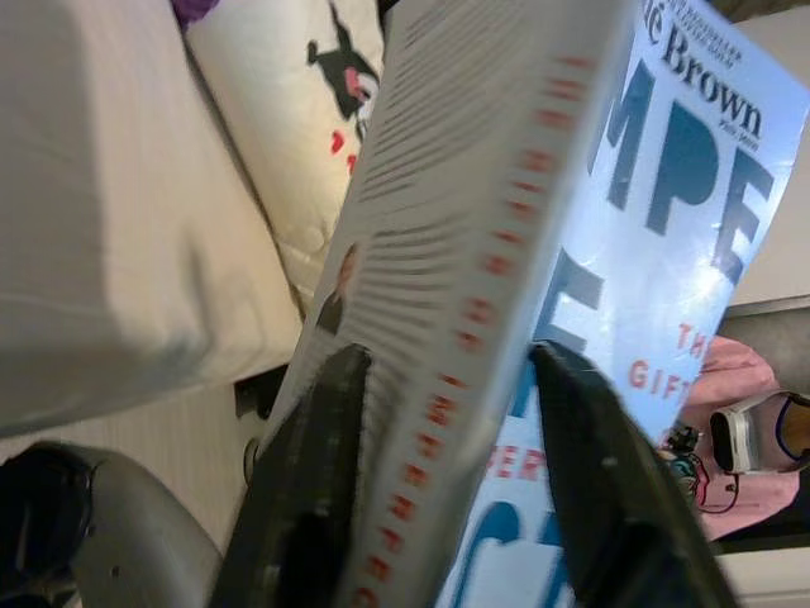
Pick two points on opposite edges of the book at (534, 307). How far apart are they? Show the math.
True size ≈ 13.0 cm
Edge pixels: (331, 246), (701, 358)
Apparent size = sqrt((701 - 331)^2 + (358 - 246)^2) = 387 px
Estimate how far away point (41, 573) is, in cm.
31.7
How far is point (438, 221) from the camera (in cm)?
12.6
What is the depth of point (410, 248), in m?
0.133
